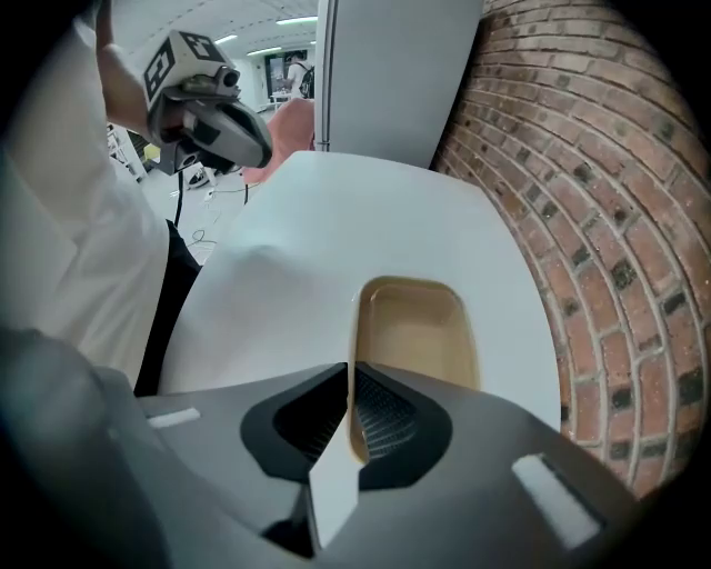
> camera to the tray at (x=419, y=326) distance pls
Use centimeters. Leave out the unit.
17.9
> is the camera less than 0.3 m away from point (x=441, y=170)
No.
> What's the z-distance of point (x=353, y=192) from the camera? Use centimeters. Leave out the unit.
31.8
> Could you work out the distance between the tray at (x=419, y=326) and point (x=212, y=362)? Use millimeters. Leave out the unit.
243
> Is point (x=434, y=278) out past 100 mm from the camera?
Yes.
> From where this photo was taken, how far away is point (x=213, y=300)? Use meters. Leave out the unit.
0.182
